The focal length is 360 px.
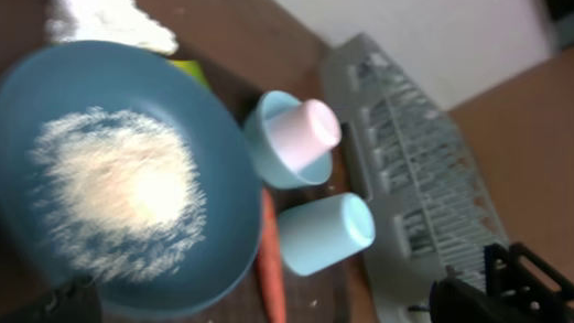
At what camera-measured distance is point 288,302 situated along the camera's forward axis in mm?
354

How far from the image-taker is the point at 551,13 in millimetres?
856

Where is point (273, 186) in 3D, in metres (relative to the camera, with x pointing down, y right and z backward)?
(0.029, -0.016, -0.414)

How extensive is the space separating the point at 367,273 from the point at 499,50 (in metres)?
0.74

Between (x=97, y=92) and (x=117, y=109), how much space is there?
0.02 m

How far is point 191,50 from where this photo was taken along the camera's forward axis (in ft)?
1.34

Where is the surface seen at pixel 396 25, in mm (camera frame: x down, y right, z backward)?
(-293, 234, -793)

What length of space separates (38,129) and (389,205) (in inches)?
16.87

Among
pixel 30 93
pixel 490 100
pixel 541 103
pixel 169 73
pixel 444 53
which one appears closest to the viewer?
pixel 30 93

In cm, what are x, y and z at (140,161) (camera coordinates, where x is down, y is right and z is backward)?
(0.0, -11.9, -28.2)

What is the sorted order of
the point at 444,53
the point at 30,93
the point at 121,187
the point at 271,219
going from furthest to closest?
the point at 444,53, the point at 271,219, the point at 121,187, the point at 30,93

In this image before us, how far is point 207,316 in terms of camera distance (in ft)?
0.91

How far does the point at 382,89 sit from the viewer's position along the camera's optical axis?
0.58 m

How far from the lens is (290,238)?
14.71 inches

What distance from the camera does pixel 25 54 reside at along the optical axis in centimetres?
25.5

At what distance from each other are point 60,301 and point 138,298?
16.0 centimetres

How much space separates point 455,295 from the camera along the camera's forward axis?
3.51 inches

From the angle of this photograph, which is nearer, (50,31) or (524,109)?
(50,31)

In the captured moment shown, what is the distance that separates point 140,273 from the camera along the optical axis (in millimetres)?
246

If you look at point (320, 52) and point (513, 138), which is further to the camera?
point (513, 138)

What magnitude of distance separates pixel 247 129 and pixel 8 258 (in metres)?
0.25

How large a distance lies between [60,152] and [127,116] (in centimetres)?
6.7

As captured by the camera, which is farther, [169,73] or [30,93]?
[169,73]
